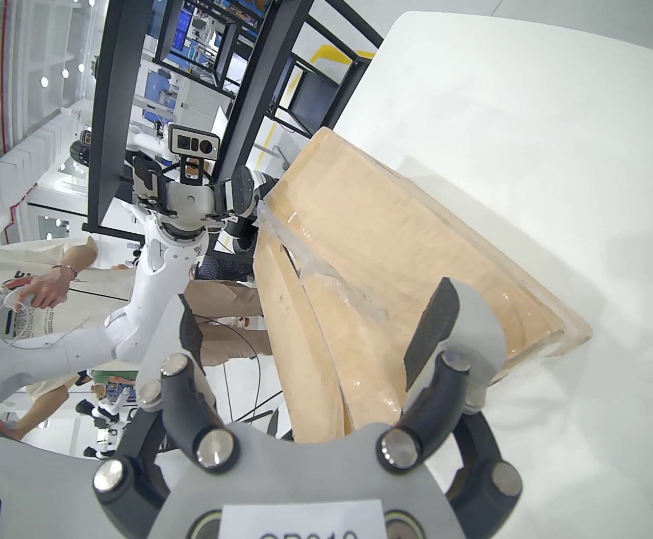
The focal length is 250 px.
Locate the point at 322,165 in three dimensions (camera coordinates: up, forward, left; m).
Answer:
(0.121, 0.286, 0.000)

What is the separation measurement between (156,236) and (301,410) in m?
0.355

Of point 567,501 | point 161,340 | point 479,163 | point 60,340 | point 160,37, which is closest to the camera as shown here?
point 161,340

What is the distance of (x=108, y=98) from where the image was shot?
19.63 inches

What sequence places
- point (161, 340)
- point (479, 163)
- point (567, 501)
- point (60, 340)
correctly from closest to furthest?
point (161, 340) → point (567, 501) → point (479, 163) → point (60, 340)

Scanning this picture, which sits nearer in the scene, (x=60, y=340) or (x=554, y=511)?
(x=554, y=511)

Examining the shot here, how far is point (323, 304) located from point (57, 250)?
1004 mm

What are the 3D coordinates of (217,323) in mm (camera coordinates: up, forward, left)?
(-207, 916, 391)

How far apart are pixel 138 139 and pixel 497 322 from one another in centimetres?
178.4

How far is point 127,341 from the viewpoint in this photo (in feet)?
1.643

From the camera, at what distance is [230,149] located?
808mm

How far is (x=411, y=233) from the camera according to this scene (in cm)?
17.4

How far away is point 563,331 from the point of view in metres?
0.104

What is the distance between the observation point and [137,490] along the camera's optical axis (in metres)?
0.055

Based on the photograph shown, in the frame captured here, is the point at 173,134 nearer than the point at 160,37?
Yes

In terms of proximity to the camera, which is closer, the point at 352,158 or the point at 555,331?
the point at 555,331

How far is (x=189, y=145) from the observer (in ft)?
1.104

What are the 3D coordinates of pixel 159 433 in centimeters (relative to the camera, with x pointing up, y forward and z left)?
(-4.8, 7.0, 4.8)

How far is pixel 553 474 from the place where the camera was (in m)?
0.194

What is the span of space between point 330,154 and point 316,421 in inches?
10.74

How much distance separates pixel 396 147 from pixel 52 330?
95.6 centimetres

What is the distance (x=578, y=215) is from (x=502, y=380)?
176mm

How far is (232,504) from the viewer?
1.93 inches
